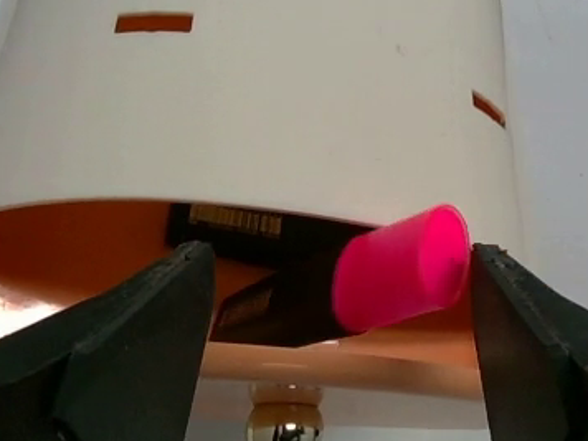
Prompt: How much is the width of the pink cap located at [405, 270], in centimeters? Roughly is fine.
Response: 2 centimeters

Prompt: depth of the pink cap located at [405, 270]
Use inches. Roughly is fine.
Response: 5 inches

